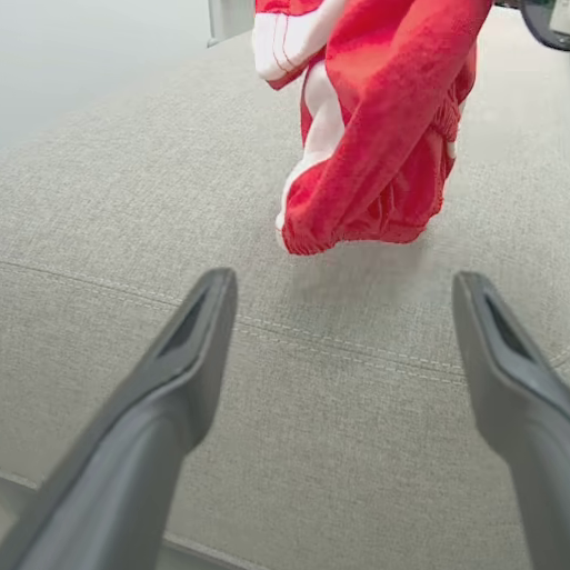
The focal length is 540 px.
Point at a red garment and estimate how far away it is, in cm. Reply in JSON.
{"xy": [368, 21], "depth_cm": 23.9}
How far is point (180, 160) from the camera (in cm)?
42.9
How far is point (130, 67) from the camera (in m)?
1.028
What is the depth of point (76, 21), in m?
0.870
